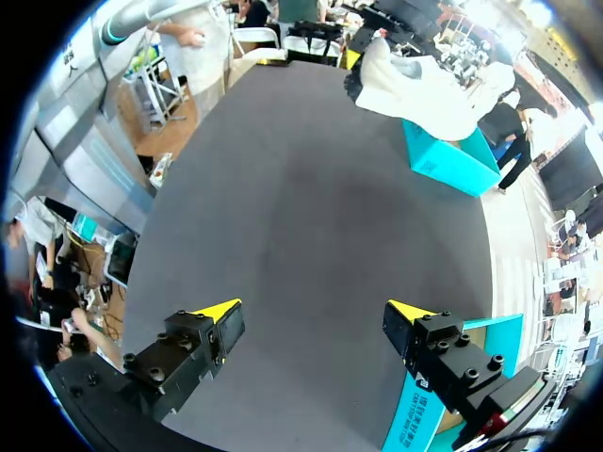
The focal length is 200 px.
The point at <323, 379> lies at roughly 29.8 cm from the camera.
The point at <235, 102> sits 51.8 cm from the camera.
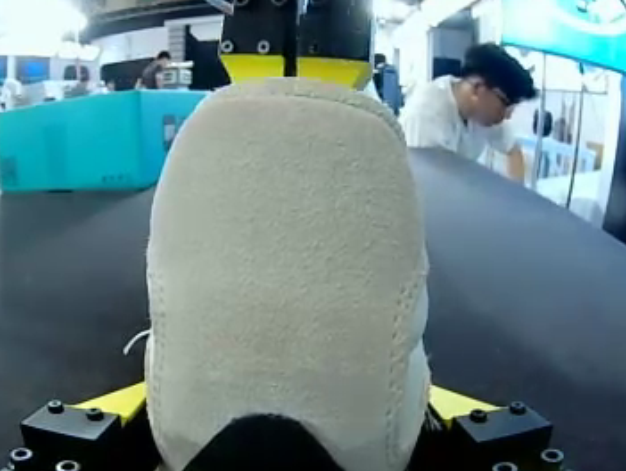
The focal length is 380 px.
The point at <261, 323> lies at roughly 6.7 cm from the camera.
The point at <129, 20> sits 513.5 cm from the camera.
